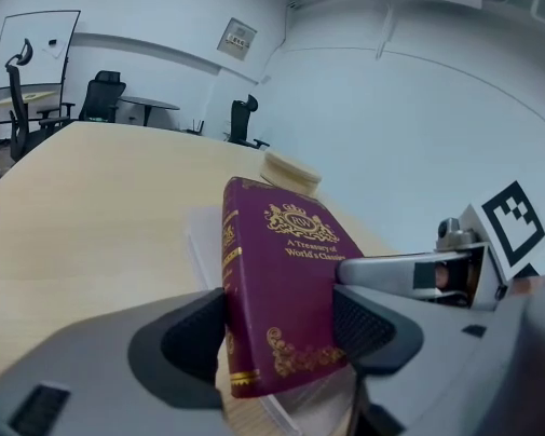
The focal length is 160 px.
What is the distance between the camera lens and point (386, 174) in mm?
1192

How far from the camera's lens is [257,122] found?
7.696ft

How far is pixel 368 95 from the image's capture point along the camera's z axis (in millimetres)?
1164

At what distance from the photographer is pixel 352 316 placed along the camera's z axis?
0.07 metres

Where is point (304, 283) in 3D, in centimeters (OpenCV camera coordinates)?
(2.1, 4.4, 10.4)

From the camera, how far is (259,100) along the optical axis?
225.0cm

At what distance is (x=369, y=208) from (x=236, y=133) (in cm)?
167.3

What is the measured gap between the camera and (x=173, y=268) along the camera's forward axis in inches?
6.57

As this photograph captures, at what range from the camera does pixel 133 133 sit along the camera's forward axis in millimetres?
422

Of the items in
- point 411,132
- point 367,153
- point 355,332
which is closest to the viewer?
point 355,332

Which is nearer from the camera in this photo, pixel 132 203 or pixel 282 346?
pixel 282 346

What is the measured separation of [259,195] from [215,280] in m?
0.10

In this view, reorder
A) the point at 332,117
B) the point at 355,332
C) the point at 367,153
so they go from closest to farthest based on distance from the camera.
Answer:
the point at 355,332, the point at 367,153, the point at 332,117

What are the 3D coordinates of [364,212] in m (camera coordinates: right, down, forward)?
(0.854, -0.049, 1.387)

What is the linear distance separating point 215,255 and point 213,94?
275.8 cm

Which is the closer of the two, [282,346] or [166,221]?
[282,346]

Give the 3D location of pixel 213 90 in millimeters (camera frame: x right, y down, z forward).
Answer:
(-910, -1908, 1959)

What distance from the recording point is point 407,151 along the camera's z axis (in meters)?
1.03

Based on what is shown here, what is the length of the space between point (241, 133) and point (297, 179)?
1.72m

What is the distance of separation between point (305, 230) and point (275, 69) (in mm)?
2900

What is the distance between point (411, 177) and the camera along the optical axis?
1044 millimetres

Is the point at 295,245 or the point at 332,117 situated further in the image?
the point at 332,117

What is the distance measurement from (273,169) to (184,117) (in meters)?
2.46
